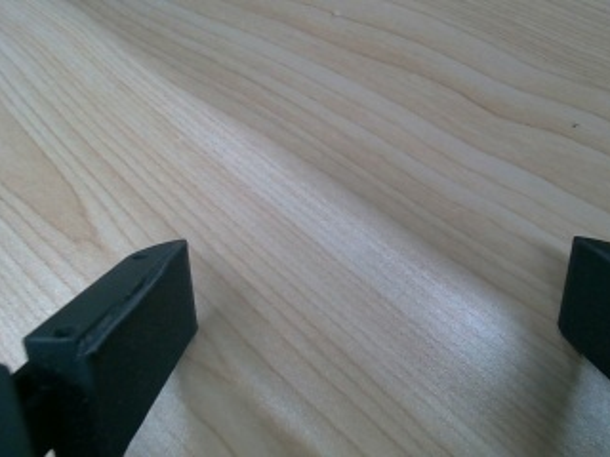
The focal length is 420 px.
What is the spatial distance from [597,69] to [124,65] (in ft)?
0.475

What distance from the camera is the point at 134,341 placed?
2.46 inches

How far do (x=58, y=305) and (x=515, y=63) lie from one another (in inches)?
5.49

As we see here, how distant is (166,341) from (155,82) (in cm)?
8.6

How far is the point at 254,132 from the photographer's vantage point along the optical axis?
115 millimetres

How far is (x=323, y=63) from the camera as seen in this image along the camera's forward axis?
4.98 inches

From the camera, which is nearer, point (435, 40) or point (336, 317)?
point (336, 317)

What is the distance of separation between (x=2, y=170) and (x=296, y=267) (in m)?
0.083

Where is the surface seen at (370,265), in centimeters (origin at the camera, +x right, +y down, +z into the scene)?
(1.5, 0.9, 9.5)

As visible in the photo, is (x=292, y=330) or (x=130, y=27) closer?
(x=292, y=330)

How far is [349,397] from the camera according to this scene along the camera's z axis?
8.2cm

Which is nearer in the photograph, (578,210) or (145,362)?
(145,362)

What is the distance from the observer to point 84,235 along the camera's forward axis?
104 mm

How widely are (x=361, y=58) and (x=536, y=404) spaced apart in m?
0.104

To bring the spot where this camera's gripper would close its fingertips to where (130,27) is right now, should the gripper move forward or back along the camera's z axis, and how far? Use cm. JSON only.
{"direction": "forward", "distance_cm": 2.8}

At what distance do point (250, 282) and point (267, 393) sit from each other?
0.024 metres

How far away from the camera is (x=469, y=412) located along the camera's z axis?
7.9cm

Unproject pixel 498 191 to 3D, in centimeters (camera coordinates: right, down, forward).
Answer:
(4.9, -0.9, 10.1)

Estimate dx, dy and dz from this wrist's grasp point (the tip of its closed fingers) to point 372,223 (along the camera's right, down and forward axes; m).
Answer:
(-0.002, -0.008, -0.012)

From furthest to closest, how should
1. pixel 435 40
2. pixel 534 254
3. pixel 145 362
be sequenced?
pixel 435 40, pixel 534 254, pixel 145 362

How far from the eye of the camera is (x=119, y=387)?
2.33 inches

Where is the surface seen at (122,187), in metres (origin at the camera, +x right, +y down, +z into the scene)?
(-0.046, -0.010, 0.109)

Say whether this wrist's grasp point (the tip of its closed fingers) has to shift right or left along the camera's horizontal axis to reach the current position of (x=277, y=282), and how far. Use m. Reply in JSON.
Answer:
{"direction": "left", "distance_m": 0.024}

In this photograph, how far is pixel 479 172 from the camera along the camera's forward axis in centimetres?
10.4

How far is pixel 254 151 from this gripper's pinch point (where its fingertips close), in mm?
41

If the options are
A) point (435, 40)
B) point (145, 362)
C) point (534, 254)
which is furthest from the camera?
point (435, 40)

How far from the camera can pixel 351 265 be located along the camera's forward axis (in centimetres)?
9.5
